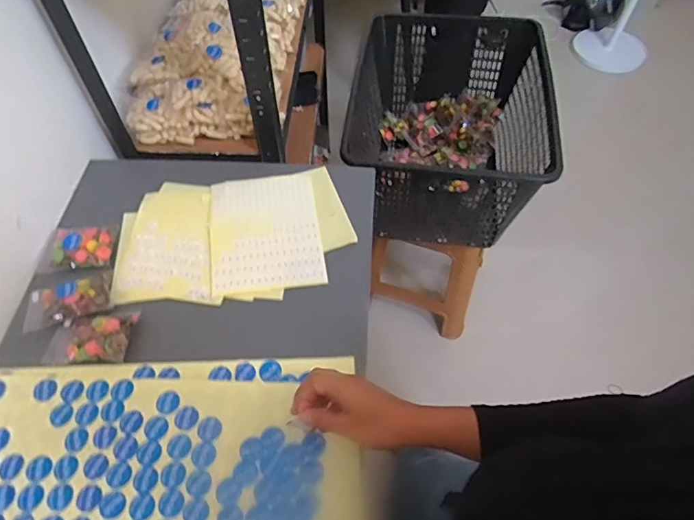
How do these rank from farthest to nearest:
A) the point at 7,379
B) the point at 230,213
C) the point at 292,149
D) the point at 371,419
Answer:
the point at 292,149, the point at 230,213, the point at 7,379, the point at 371,419

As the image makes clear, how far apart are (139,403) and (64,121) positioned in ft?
1.578

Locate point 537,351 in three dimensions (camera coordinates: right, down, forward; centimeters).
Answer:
(65.9, 31.8, 172.9)

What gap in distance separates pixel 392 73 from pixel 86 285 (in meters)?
0.925

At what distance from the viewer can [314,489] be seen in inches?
21.62

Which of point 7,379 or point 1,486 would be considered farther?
point 7,379

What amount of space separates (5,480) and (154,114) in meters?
0.591

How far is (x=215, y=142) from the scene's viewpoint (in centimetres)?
87.6

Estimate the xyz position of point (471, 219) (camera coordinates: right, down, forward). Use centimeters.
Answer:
(27.0, -8.7, 107.8)

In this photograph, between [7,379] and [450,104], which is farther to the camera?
[450,104]

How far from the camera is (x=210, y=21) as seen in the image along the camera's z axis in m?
0.910

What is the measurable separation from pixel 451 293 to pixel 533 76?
589 millimetres

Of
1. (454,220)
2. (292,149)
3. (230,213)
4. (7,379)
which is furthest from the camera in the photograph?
(292,149)

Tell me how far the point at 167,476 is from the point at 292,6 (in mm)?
925

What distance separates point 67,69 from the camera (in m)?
0.753

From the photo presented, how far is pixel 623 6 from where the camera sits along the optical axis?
1.954 metres

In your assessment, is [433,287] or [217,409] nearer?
[217,409]

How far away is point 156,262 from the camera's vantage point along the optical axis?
27.73 inches

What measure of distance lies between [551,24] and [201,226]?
202.0 cm

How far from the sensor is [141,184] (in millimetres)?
802

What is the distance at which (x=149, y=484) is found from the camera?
1.789ft

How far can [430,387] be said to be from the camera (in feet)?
5.469

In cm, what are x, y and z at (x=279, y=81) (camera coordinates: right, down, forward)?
(-12.9, -34.2, 93.7)
